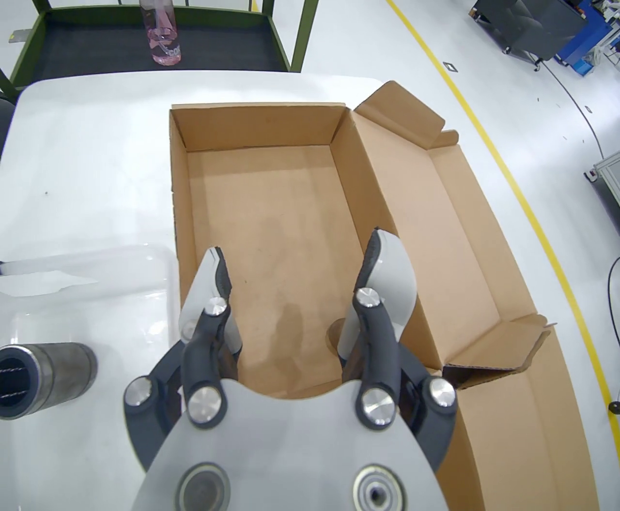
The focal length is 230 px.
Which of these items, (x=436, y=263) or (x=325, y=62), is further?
(x=325, y=62)

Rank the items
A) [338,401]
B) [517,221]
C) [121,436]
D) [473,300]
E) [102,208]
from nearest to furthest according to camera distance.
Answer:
[338,401]
[121,436]
[102,208]
[473,300]
[517,221]

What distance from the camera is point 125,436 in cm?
19.9

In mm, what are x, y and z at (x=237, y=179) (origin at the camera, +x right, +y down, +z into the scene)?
(-84, -87, 300)

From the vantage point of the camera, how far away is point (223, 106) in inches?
9.98

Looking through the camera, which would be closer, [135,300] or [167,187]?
[135,300]

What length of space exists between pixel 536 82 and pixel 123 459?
3960 mm

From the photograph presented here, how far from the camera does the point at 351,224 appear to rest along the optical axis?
0.311 m

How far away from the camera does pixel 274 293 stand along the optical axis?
0.865 feet

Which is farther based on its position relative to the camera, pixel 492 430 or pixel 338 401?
pixel 492 430

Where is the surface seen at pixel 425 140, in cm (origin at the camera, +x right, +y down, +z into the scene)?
(21.1, -18.1, 38.4)

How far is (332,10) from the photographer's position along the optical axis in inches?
65.67

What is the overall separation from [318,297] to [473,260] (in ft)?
0.849

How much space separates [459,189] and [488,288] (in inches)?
6.68

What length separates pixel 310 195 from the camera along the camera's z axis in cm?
31.4

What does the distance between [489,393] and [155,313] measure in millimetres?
361

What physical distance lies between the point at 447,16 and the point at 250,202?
137.34 inches

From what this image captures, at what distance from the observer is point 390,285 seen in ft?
0.310

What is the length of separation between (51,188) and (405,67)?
207.5cm

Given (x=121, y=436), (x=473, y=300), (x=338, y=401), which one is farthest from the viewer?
(x=473, y=300)

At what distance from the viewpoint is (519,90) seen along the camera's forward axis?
1.993 metres

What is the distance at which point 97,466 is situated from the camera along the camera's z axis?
18.6 centimetres

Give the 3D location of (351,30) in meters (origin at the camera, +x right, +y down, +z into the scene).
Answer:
(0.369, -1.586, 1.607)
